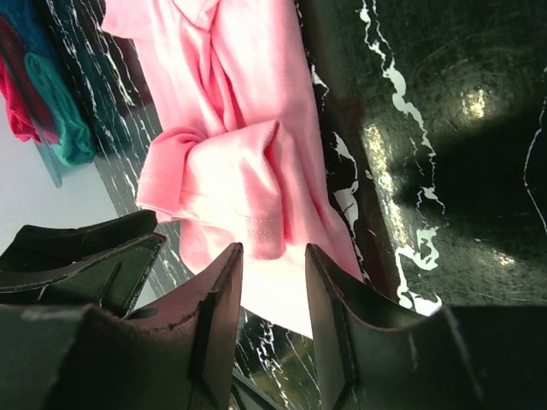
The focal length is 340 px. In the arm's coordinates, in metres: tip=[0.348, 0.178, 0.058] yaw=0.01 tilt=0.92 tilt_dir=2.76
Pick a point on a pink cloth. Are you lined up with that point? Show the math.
Pink cloth: at (231, 145)
Going straight down, the gripper lands at: (313, 230)
Error right in the picture ≈ -0.042 m
Error up in the picture ≈ 0.035 m
Picture right, in the arm's axes = (cos(yaw), sin(yaw)) = (cos(0.01), sin(0.01)) = (1.000, 0.010)
Picture up, in the arm's axes = (-sin(yaw), cos(yaw)) = (-0.010, 1.000)
Move = error right × picture right + error up × picture up = -0.042 × (1.000, 0.010) + 0.035 × (-0.010, 1.000) = (-0.042, 0.035) m
Goal = tip + move = (0.348, 0.178) + (-0.042, 0.035) = (0.306, 0.213) m
Length of the move = √((-0.042)² + 0.035²) = 0.055 m
Lined up (within 0.02 m)? 0.055 ≥ 0.02, so no
